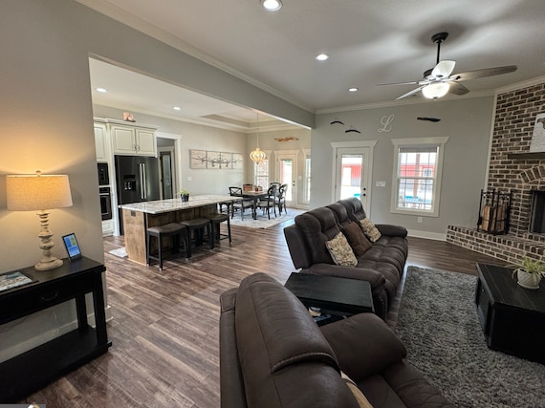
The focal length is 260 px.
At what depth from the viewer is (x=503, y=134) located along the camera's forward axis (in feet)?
14.3

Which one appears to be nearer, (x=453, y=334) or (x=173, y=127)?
(x=453, y=334)

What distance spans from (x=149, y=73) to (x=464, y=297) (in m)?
4.30

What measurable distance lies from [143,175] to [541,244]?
7.44m

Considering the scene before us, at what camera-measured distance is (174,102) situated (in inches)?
208

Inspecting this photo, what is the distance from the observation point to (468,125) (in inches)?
186

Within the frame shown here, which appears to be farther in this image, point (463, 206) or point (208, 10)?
point (463, 206)

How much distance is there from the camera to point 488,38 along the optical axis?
106 inches

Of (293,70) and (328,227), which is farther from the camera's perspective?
(293,70)

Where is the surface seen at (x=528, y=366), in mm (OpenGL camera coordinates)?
(1992, -1258, -1930)

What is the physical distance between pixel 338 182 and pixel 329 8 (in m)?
4.39

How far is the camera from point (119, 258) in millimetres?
4247

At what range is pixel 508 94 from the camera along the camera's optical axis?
13.9 ft

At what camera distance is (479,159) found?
4709 millimetres

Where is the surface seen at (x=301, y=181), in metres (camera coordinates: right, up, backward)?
(1.06, 0.83, -8.97)

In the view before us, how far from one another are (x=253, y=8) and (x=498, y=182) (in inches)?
200

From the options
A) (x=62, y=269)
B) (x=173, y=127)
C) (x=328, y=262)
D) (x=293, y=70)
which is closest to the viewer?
(x=62, y=269)

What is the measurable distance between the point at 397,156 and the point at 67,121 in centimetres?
557

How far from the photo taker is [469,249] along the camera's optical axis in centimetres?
462

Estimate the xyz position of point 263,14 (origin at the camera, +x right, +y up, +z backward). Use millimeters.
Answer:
(-80, 1812, -2394)

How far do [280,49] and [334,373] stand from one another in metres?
3.34

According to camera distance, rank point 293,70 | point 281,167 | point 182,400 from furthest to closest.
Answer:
1. point 281,167
2. point 293,70
3. point 182,400

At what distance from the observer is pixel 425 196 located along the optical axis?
17.6 feet
